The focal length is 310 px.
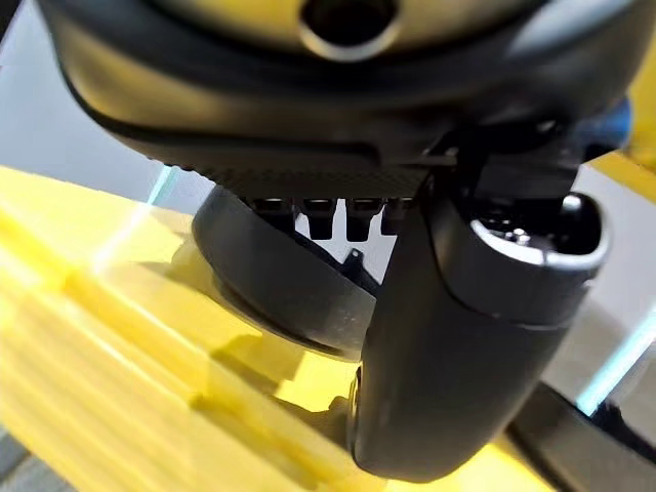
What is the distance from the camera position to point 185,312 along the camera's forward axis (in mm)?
151

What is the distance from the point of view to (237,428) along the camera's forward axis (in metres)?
0.123

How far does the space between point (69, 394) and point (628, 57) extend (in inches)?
8.52

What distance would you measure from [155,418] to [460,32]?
161mm

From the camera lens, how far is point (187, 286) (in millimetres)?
169

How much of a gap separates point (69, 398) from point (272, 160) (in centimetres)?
16.3

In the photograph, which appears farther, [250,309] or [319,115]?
[250,309]

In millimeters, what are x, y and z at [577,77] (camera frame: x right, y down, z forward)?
(36, -28, 47)

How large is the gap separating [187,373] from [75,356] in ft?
0.181

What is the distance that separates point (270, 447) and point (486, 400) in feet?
0.302

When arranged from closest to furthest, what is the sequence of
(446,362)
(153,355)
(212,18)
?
(212,18), (446,362), (153,355)

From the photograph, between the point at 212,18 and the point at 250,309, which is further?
the point at 250,309

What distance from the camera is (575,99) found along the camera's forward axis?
0.049m

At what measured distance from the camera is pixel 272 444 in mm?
122

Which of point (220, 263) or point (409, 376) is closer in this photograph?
point (409, 376)

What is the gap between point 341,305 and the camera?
17.7cm

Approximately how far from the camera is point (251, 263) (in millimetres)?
166

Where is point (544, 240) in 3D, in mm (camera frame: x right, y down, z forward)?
(35, -3, 54)

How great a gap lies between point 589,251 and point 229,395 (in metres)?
0.129

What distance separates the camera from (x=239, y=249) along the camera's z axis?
0.544 ft

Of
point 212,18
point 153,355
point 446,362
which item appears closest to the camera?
point 212,18

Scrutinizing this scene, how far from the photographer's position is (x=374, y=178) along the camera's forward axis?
6.9 cm

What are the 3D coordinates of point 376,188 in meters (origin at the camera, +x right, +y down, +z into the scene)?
(0.008, -0.017, 0.075)
